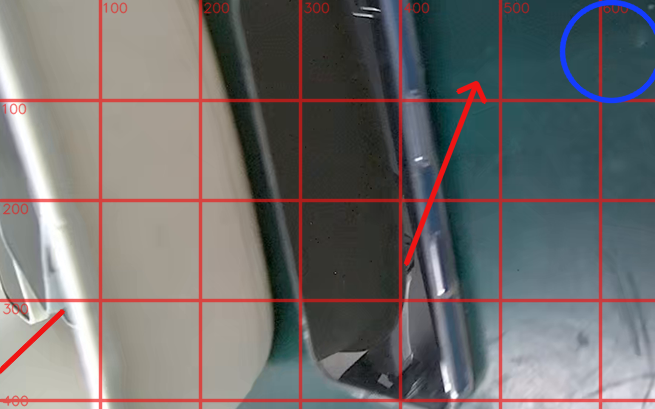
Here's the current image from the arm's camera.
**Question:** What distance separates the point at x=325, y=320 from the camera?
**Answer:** 0.204 meters

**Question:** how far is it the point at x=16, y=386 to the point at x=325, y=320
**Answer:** 0.283 meters

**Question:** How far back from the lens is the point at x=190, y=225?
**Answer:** 0.200 meters

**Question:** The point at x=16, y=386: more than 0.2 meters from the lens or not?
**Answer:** yes

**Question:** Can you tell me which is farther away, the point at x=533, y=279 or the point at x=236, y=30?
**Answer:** the point at x=236, y=30

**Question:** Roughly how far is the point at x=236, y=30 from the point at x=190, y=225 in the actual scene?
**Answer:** 0.076 meters

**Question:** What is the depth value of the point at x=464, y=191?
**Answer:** 0.147 meters

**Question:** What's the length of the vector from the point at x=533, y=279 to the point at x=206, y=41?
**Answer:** 0.158 meters

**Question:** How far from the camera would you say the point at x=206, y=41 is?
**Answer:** 0.217 meters

